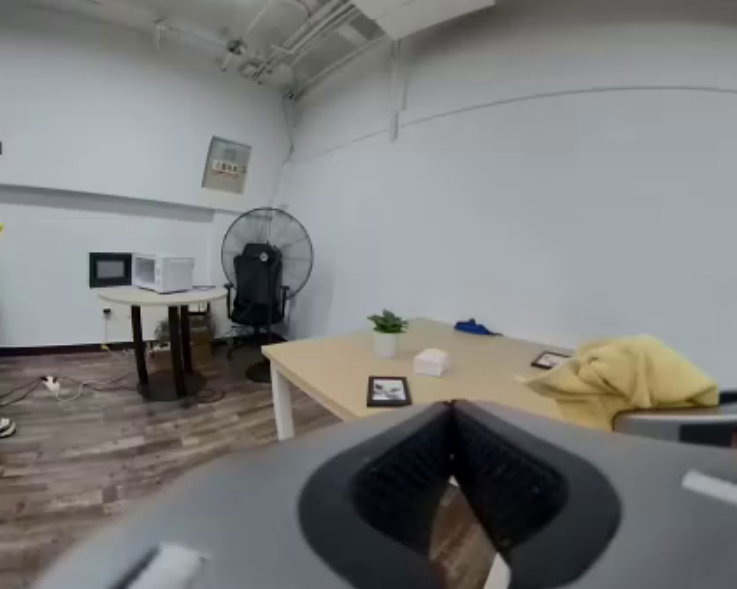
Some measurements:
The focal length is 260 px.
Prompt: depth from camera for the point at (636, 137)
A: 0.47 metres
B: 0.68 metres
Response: B: 0.68 metres

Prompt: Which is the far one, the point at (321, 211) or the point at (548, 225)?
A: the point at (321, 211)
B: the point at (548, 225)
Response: A: the point at (321, 211)

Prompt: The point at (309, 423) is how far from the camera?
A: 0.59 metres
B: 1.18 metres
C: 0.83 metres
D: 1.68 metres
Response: D: 1.68 metres

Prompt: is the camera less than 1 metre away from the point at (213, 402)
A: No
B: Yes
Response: A: No

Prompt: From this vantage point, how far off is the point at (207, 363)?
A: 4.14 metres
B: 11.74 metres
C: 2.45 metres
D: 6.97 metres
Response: C: 2.45 metres

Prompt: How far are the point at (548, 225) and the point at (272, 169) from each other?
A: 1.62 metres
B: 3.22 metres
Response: B: 3.22 metres

